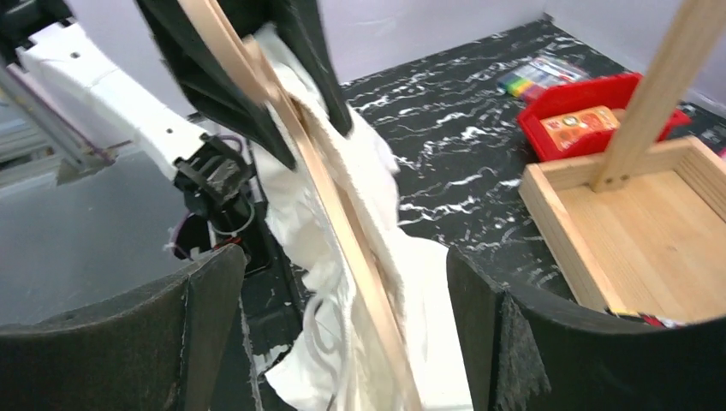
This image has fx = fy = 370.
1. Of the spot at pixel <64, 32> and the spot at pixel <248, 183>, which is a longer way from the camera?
the spot at pixel <248, 183>
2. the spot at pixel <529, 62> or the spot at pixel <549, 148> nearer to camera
the spot at pixel <549, 148>
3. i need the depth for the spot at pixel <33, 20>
386 millimetres
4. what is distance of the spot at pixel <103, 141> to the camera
703 millimetres
